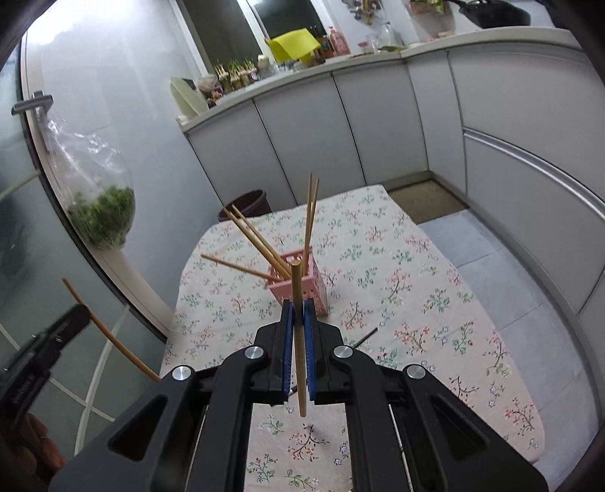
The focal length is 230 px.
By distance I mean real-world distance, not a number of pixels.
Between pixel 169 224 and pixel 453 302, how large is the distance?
0.89 meters

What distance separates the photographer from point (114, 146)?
52.4 centimetres

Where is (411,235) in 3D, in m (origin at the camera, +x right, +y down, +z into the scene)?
(0.236, -0.032, 0.448)

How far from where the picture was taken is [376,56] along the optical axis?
2.514 feet

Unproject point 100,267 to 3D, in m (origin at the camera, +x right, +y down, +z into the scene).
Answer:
(-0.403, 0.034, 0.343)

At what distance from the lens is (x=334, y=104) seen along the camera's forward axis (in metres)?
0.94

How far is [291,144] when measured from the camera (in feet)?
3.46

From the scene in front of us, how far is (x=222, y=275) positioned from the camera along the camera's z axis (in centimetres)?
57.6

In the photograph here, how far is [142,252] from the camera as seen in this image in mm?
606

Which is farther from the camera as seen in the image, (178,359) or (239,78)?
(239,78)

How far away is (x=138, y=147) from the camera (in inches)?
25.56

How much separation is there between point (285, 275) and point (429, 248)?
281mm

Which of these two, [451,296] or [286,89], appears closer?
[451,296]

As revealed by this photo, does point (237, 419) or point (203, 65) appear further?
point (203, 65)

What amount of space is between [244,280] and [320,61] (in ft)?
4.55

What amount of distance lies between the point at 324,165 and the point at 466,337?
1.04 m

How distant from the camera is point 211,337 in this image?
0.42 meters

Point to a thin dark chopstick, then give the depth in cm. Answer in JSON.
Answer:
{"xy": [365, 337], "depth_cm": 31.7}
